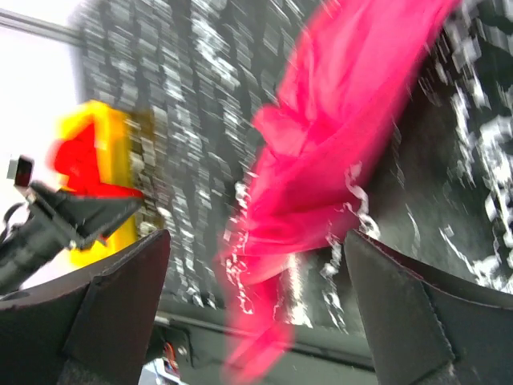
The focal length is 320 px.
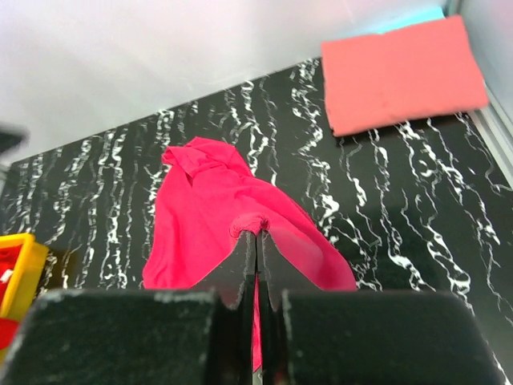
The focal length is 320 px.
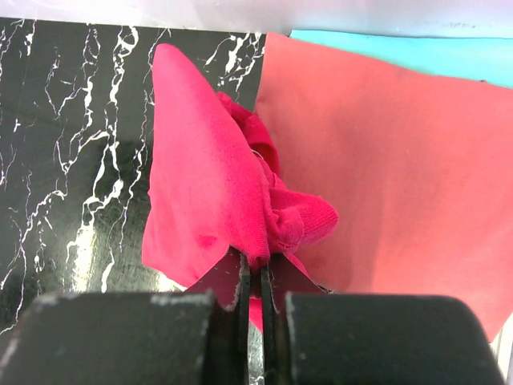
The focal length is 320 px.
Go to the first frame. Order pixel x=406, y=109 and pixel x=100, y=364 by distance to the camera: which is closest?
pixel x=100, y=364

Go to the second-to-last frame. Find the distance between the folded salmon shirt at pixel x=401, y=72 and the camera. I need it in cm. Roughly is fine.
~55 centimetres

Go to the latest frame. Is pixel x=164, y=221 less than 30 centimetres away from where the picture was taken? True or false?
true

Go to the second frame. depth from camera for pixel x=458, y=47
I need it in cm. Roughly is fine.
~53 centimetres

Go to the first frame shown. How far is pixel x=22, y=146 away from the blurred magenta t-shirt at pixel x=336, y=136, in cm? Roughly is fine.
~78 centimetres

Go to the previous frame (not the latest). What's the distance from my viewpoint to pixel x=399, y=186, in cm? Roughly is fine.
~51 centimetres

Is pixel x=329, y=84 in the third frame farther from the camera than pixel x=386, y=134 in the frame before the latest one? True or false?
false

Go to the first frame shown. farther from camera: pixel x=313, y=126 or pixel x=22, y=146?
pixel x=22, y=146

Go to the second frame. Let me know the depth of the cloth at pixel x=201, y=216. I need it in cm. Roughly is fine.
~59 centimetres

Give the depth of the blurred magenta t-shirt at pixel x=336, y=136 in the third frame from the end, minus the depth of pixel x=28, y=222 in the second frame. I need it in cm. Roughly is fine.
-43 centimetres

